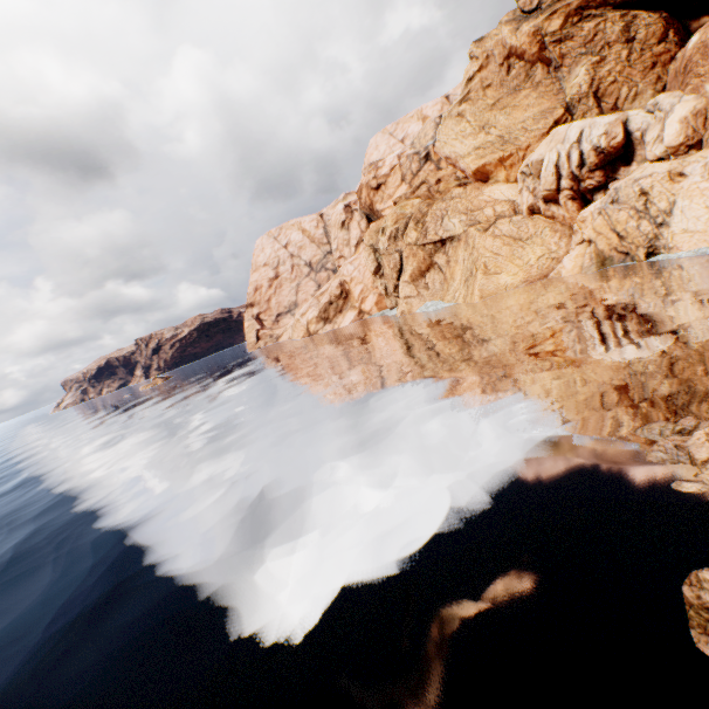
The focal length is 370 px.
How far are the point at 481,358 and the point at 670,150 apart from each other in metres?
24.6

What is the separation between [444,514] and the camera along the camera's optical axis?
32.6 feet

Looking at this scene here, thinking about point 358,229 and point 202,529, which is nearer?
point 202,529

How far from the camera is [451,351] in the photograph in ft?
81.8

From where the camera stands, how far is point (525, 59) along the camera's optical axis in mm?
40757

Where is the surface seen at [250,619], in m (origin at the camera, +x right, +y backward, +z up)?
(-2.43, -8.78, -6.19)

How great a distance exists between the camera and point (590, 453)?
10.2m

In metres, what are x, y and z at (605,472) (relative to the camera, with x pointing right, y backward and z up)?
(6.16, -9.37, -2.89)

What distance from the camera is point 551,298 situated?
29054 mm

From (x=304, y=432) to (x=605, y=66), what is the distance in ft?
145

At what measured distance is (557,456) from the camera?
1057cm

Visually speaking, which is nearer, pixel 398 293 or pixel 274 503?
pixel 274 503

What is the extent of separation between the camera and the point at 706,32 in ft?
88.7

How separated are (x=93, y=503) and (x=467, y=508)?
2170cm

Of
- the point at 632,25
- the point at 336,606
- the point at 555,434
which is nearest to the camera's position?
the point at 336,606

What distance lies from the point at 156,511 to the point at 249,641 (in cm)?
1102

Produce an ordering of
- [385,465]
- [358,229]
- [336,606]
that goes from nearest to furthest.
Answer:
1. [336,606]
2. [385,465]
3. [358,229]

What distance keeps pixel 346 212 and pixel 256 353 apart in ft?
115

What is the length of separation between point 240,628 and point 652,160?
140 ft

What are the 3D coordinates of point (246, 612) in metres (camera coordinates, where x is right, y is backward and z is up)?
(-2.62, -9.05, -6.22)

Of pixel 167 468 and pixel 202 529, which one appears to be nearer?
pixel 202 529

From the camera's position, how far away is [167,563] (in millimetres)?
12436

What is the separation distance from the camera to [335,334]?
194 ft
